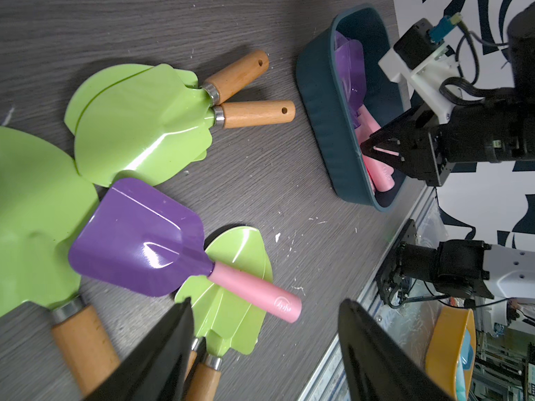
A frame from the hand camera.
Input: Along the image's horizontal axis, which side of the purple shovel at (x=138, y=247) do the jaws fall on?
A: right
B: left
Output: A
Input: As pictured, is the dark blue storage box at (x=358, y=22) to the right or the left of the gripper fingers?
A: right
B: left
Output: A
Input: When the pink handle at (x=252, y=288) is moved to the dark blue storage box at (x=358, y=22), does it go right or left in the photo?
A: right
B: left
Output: A
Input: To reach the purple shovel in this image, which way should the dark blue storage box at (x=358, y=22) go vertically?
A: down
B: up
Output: A
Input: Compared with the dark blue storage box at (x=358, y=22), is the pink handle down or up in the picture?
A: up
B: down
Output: B
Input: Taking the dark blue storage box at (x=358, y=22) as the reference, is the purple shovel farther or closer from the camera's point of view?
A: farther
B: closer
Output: B
